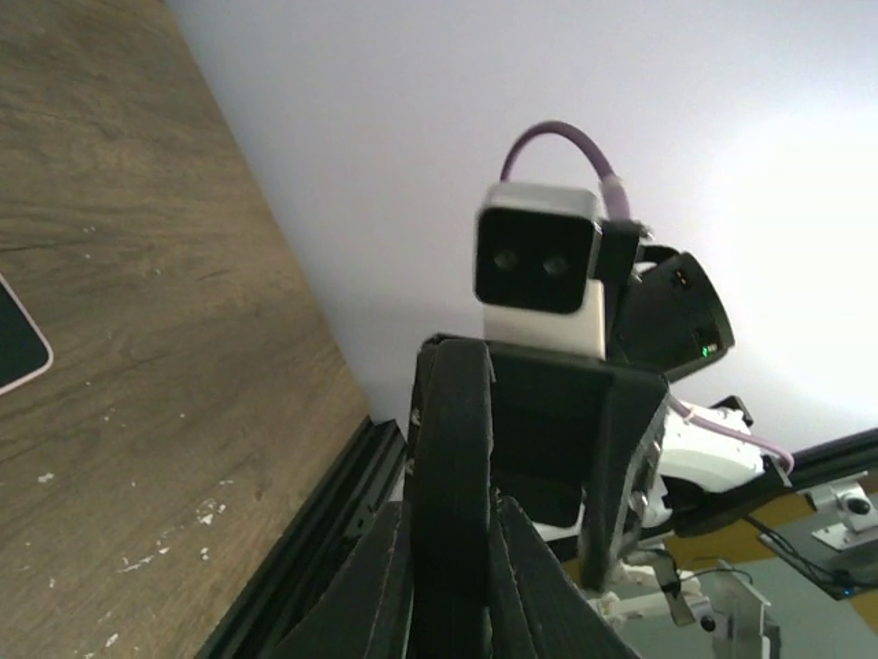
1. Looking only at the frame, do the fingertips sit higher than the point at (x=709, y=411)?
no
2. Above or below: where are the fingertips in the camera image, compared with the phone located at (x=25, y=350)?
below
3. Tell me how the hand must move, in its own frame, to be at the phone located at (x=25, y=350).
10.2 in left, then 3.0 in down, then 8.7 in forward
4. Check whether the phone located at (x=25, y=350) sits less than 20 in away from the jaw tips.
yes
